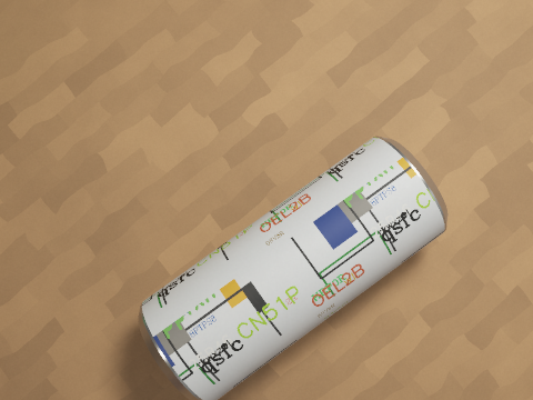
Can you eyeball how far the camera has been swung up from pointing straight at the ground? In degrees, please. 9
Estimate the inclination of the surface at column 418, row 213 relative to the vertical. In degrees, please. 61
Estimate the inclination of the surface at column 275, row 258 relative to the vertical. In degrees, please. 76
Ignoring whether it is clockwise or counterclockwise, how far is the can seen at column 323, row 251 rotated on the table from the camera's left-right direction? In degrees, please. 35
